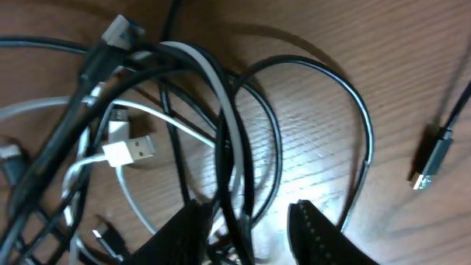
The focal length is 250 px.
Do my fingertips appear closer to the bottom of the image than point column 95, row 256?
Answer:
No.
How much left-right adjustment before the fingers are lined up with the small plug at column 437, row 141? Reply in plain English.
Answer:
The lateral offset of the small plug at column 437, row 141 from the gripper fingertips is 4.9 in to the right.
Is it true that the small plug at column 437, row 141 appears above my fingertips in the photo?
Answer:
Yes.
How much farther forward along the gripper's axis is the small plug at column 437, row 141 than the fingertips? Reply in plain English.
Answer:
The forward distance from the fingertips along the gripper's axis to the small plug at column 437, row 141 is 2.8 in.
